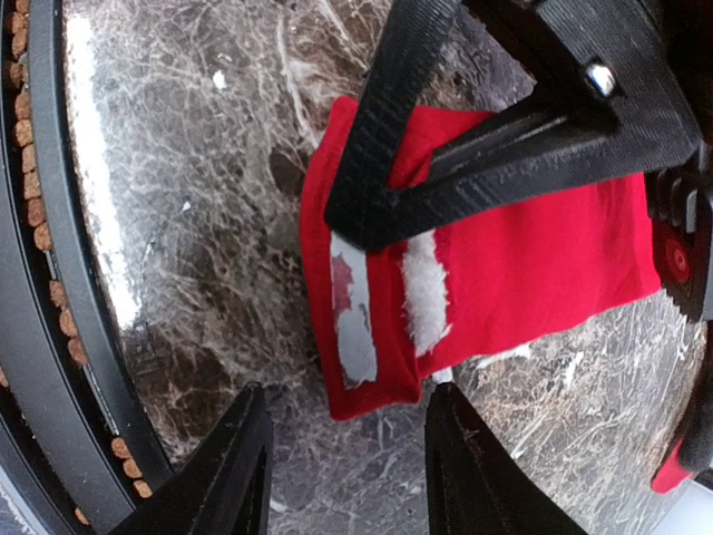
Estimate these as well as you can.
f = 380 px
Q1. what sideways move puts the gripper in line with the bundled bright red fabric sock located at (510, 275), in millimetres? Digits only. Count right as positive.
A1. 55

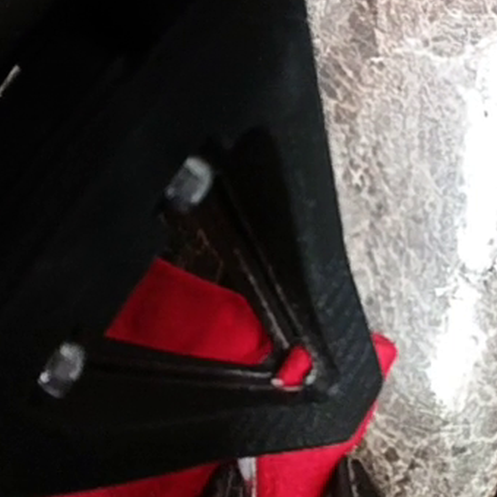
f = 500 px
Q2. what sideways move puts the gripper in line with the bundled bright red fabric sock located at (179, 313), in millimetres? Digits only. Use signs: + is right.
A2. -21

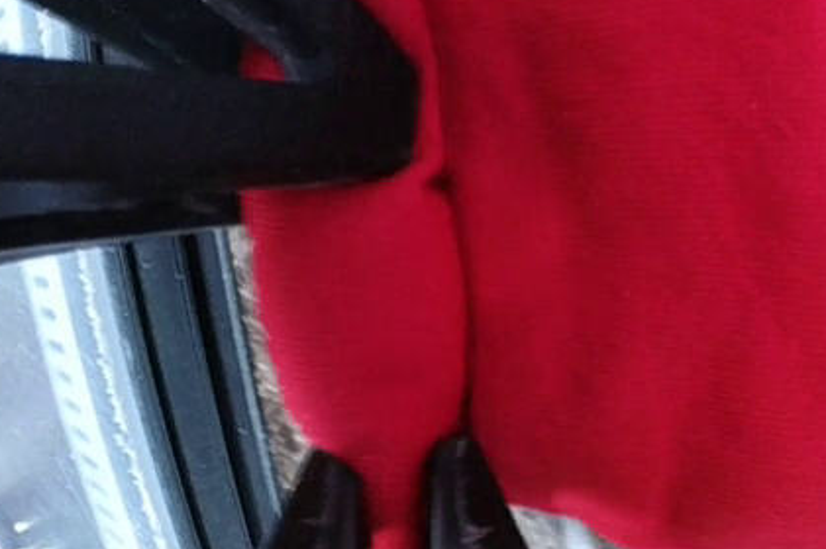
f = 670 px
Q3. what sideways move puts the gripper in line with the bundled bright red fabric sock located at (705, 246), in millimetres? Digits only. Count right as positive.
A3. 29

